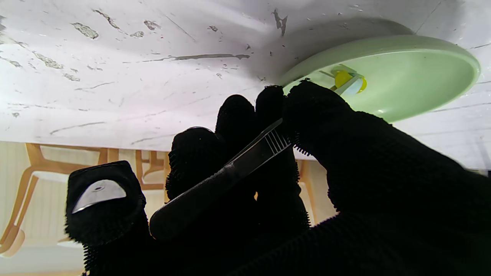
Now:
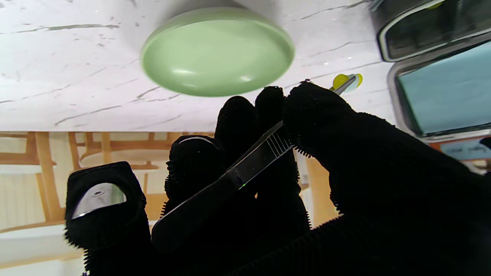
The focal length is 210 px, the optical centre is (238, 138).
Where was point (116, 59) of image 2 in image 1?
[224, 88]
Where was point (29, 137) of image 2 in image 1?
[102, 151]
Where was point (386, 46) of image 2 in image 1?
out of view
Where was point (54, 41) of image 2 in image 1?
[173, 71]
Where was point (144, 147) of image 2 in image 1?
hidden
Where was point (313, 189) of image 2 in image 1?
hidden
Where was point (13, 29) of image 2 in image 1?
[139, 59]
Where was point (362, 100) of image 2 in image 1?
[472, 135]
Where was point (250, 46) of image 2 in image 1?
[391, 78]
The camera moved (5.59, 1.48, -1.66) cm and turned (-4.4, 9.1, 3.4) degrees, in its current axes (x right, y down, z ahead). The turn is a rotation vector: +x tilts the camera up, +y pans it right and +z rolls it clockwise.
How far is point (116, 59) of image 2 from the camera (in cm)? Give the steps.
Same point in image 1: (224, 88)
Lens distortion: small
With the camera's turn undone = (224, 88) rotated by (4.4, -9.1, -3.4) degrees = (186, 71)
Shift in x = 186 − 116 = 70 px
Pixels from centre = 186 − 238 = -52 px
Depth = (focal length × move right − pixels from centre × move ahead) ÷ shift = (210 × 5.59 − (-52) × (-1.66)) ÷ 70 = (1173.9 − 86.32) ÷ 70 = 1087.58 ÷ 70 = 15.5 cm
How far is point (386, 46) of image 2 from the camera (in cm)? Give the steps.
Same point in image 1: out of view, so can't triangulate
Depth ≈ 13.8 cm
